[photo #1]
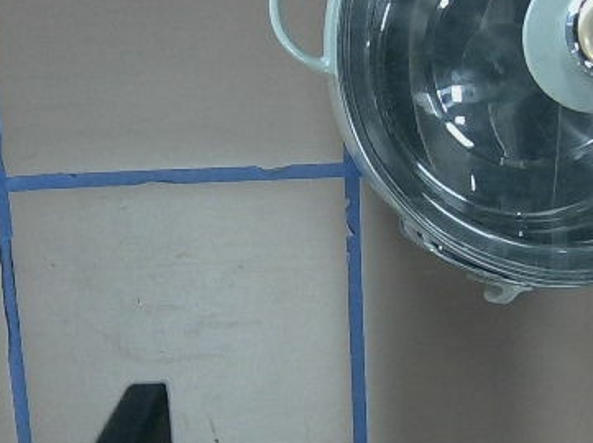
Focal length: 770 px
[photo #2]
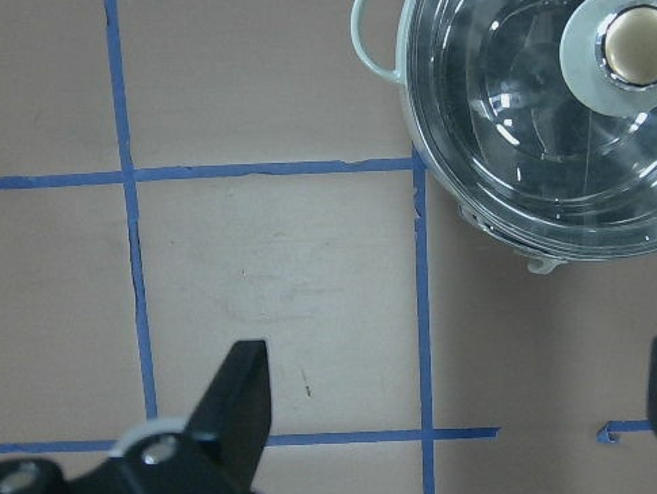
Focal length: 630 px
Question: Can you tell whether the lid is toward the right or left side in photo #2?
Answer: Right.

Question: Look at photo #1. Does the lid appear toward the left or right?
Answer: Right.

